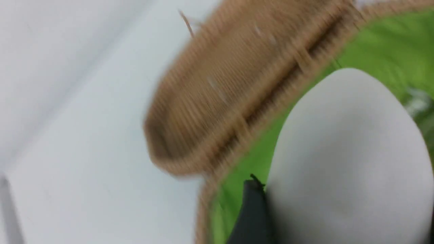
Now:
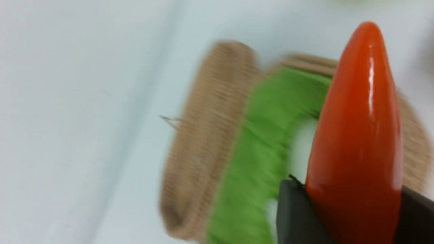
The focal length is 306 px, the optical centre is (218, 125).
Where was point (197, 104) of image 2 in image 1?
[231, 18]
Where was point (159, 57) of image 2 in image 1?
out of view
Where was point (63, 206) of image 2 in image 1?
[17, 85]
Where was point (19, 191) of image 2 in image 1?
out of view
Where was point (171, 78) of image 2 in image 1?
out of view
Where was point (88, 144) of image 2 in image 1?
[68, 20]
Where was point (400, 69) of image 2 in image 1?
out of view
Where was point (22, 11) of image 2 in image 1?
out of view
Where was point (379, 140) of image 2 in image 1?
moved
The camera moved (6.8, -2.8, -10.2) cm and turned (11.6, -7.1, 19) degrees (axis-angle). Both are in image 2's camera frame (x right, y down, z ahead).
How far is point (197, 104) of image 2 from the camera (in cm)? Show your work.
Same point in image 1: (231, 18)
Lens distortion: small
With the camera's turn undone = (231, 18) rotated by (-11.6, 7.1, -19) degrees = (243, 78)
Parallax in x = 243 - 197 = 46 px
Pixels from centre = 243 - 218 = 25 px
Depth = (focal length · move right - pixels from centre · move ahead) / parallax = (306 · 6.8 - 25 · (-10.2)) / 46 = (2080.8 - (-255)) / 46 = 2335.8 / 46 = 50.8 cm
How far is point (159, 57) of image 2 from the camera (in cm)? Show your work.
Same point in image 1: out of view, so can't triangulate
Depth ≈ 62.3 cm
